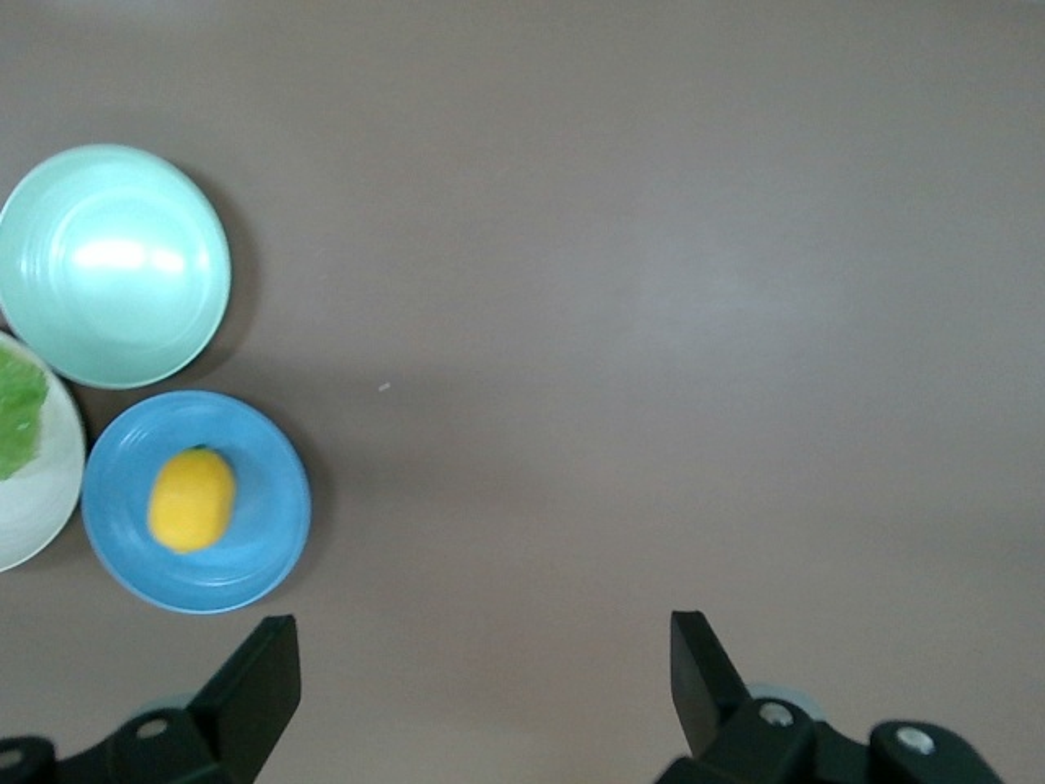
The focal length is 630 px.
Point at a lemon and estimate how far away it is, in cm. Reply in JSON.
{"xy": [191, 498], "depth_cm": 52.0}
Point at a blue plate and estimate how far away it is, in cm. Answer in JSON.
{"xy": [270, 490], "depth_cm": 56.6}
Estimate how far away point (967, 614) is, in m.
0.567
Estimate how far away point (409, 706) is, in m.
0.592
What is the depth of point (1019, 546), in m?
0.559
